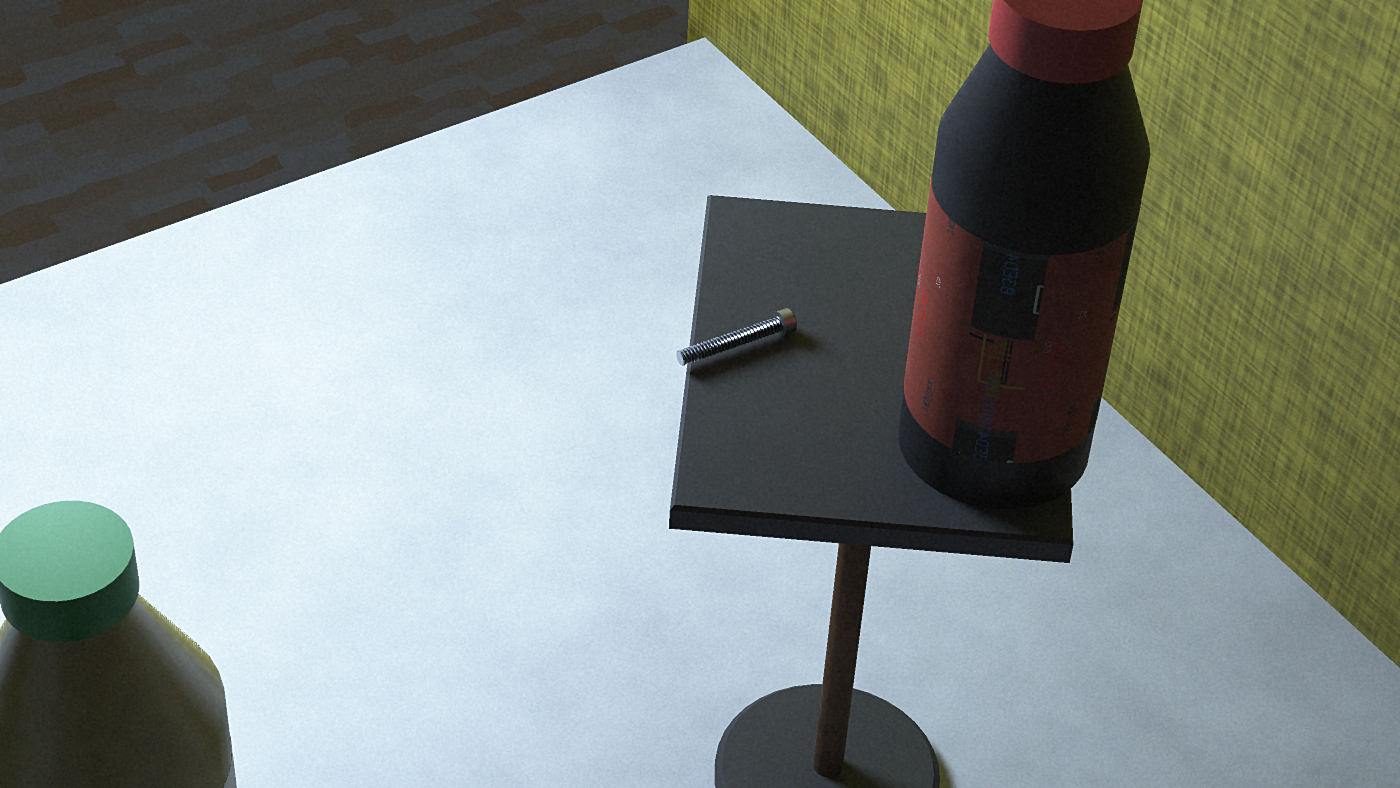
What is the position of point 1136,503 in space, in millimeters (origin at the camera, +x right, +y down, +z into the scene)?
(141, 35, 837)

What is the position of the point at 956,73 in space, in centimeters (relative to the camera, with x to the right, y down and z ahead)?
(8.7, -10.8, 87.7)

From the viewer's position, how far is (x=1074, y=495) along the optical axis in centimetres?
83.8

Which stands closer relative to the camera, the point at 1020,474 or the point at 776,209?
the point at 1020,474

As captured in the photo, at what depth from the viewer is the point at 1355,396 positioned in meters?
0.76

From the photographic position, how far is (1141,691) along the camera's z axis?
0.78 meters

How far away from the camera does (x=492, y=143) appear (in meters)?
0.96

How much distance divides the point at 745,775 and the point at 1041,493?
0.18 meters

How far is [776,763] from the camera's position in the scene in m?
0.74

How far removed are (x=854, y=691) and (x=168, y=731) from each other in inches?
9.70

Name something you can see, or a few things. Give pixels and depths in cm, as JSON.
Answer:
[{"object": "bottle", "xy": [1025, 255], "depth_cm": 54.6}]

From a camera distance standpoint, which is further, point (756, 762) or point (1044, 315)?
point (756, 762)

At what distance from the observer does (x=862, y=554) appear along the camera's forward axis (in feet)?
2.22

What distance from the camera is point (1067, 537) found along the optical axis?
59.2cm

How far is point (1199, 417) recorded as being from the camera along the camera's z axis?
0.83 meters

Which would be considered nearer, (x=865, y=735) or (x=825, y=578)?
(x=865, y=735)

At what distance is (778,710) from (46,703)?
9.96 inches

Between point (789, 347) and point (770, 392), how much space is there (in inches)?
0.68
